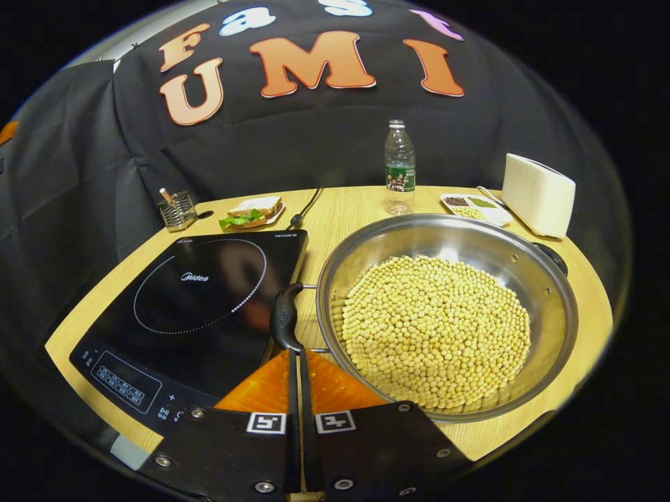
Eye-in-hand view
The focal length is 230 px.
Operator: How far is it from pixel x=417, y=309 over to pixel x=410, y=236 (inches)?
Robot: 4.5 in
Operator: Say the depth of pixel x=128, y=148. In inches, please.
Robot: 21.3 in
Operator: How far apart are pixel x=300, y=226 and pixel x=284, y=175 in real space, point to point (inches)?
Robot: 14.4 in
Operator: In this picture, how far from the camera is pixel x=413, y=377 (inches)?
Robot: 6.1 in
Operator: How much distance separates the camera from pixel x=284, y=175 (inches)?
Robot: 27.6 in
